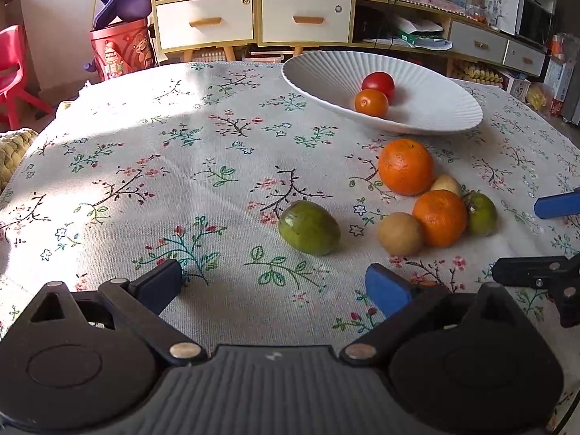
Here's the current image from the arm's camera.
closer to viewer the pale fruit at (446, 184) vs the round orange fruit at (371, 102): pale fruit
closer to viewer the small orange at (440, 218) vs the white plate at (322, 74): small orange
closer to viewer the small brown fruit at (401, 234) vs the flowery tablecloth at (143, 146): small brown fruit
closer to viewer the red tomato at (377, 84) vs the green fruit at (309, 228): green fruit
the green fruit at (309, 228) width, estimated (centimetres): 3.4
